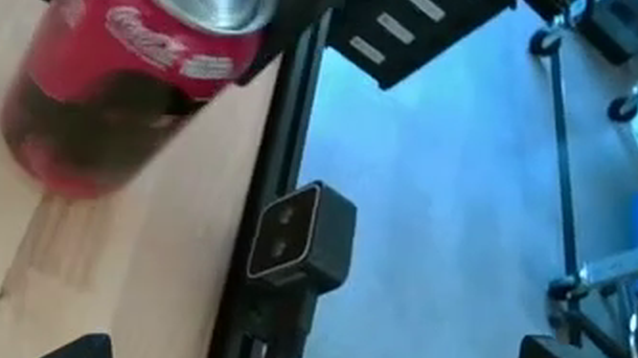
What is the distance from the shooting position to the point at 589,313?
2207mm

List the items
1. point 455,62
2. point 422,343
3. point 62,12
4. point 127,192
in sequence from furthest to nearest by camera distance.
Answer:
1. point 455,62
2. point 422,343
3. point 127,192
4. point 62,12

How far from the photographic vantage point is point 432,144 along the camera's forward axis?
195.0 cm

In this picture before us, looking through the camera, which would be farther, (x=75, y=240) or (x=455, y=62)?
(x=455, y=62)

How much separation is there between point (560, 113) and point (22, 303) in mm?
2685

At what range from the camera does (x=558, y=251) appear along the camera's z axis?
2230 millimetres

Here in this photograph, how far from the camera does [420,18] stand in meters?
0.691

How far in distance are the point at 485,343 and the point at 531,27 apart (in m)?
1.571

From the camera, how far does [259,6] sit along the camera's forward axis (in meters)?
0.204

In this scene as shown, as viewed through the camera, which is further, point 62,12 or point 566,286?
point 566,286

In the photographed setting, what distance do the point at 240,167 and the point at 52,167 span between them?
11.9 centimetres

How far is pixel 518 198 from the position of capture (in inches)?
85.81

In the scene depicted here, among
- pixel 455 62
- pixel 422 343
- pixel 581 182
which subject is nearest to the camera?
pixel 422 343

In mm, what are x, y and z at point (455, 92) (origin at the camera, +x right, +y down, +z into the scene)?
(442, -278, 2162)

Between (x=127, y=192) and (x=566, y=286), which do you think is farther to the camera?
(x=566, y=286)

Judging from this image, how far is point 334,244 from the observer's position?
0.282m

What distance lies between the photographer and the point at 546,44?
2.813m

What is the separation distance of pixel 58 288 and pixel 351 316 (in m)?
1.247

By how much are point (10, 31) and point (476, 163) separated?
75.19 inches

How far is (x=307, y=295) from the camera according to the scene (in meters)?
0.276

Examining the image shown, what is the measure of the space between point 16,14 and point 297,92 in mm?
168

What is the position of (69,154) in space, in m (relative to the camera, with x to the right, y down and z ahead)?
(-0.095, -0.010, 0.231)

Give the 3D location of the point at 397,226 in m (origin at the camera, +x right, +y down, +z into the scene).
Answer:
(0.205, 0.132, 1.692)
